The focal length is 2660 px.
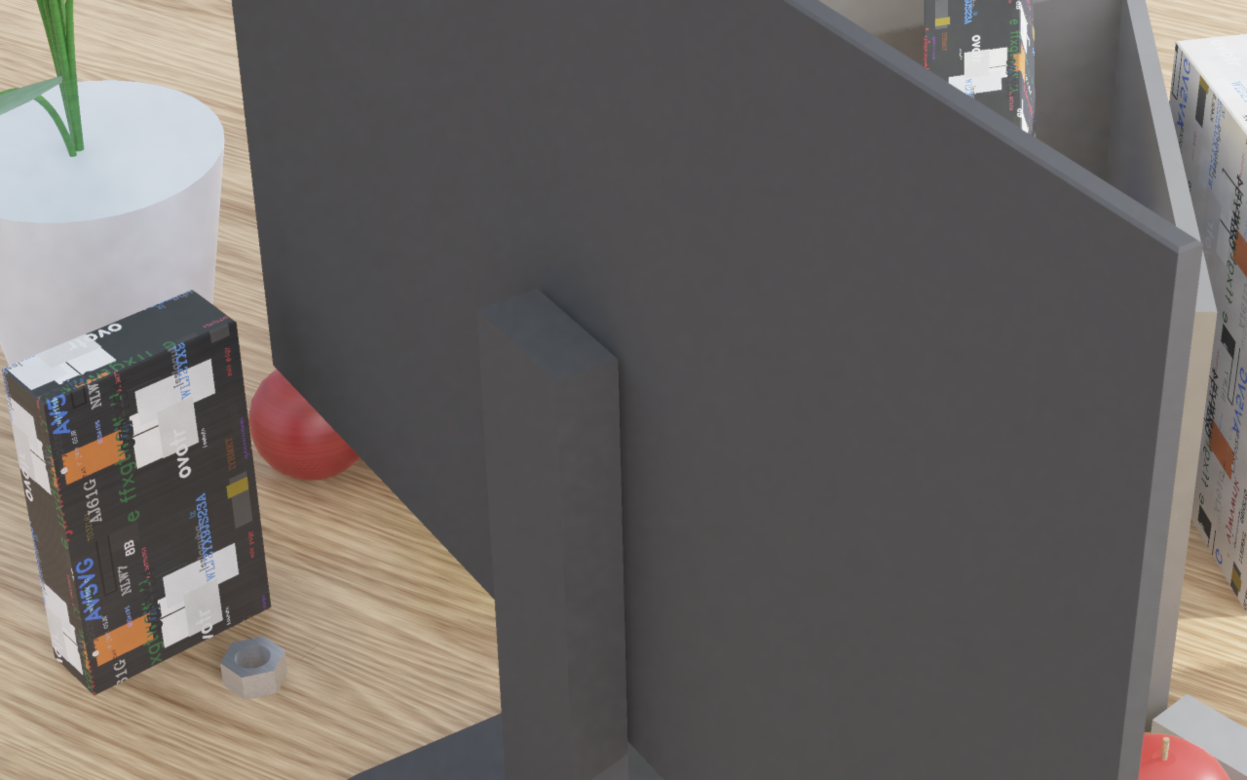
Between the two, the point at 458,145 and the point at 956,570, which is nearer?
the point at 956,570

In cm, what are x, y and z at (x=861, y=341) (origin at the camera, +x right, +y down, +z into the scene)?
(7.0, -1.4, 78.0)

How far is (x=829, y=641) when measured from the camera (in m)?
0.86

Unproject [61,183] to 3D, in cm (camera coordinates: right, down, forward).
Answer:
(-28.0, -10.3, 132.4)

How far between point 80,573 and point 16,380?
95 millimetres

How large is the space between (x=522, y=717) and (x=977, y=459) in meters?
0.34

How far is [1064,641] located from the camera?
73.8 cm

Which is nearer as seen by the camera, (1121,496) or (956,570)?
(1121,496)

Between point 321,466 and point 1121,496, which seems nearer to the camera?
point 1121,496

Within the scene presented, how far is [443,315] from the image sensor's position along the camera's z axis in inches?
41.18

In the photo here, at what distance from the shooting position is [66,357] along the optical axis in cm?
114.2

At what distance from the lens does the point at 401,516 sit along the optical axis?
131.2 centimetres

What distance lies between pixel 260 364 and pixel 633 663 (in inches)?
19.22

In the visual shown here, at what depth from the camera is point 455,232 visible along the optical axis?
3.314ft

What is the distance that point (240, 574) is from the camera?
48.50 inches

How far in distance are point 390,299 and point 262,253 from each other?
0.14 meters

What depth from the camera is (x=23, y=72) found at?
67.29 inches
